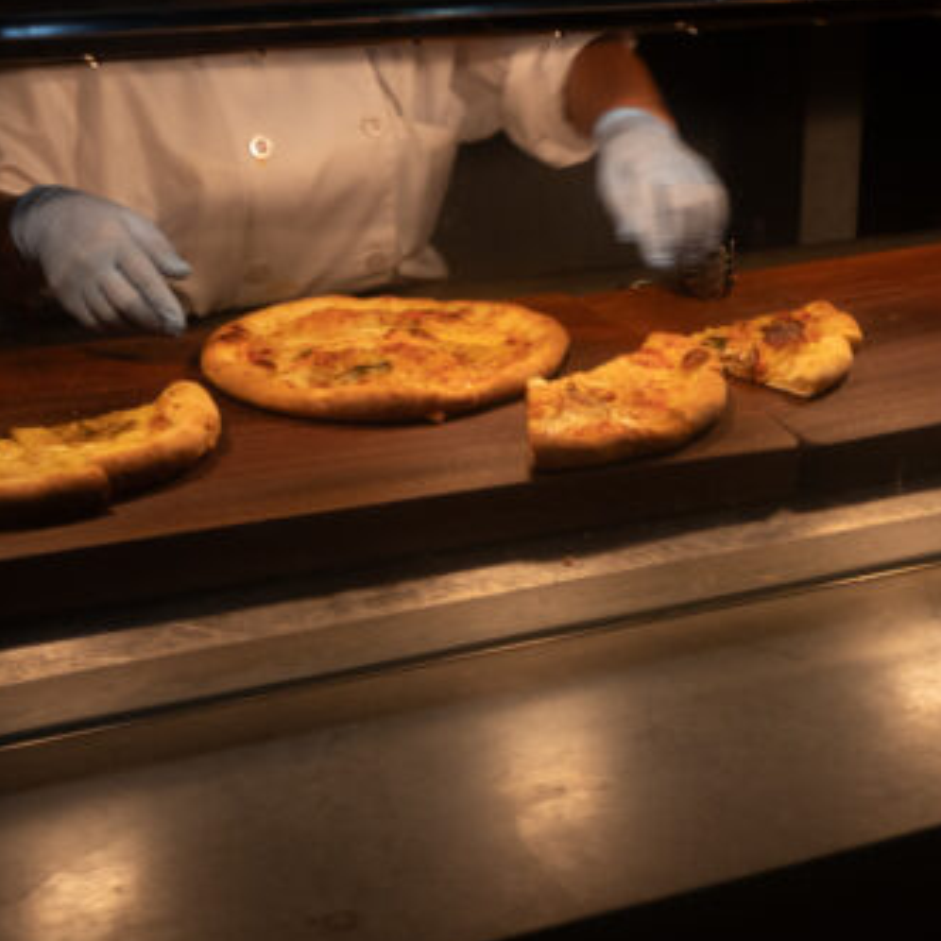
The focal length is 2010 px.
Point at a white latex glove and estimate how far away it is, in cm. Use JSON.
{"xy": [100, 259], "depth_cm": 151.9}
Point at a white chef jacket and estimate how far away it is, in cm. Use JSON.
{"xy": [262, 123], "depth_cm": 169.1}
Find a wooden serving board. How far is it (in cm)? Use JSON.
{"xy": [474, 469], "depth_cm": 145.7}
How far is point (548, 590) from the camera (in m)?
1.403
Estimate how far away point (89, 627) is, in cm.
134.5
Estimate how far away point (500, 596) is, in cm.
139.4
